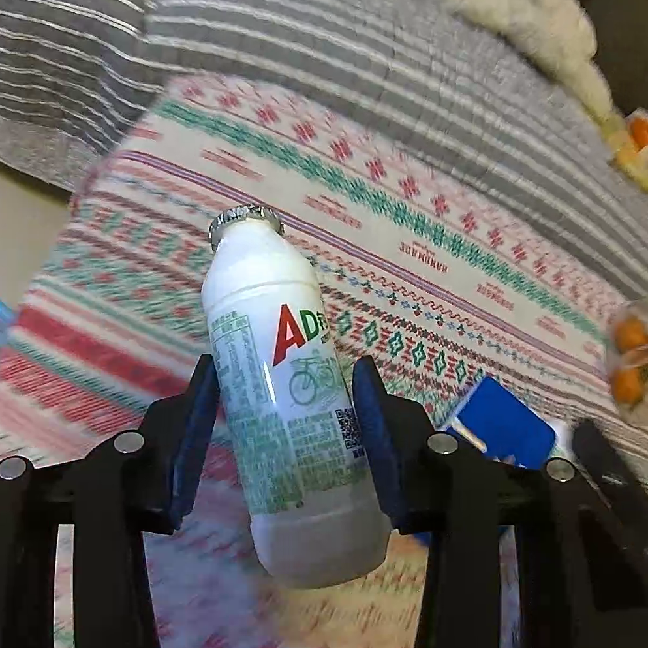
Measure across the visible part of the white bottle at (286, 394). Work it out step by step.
Actual span ≈ 3.6 cm
Opposite edges: (226, 413), (343, 378)
Span in pixels = sqrt((343 - 226)^2 + (413 - 378)^2) = 122 px
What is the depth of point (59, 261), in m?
0.19
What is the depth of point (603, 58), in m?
0.55
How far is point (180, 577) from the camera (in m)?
0.14
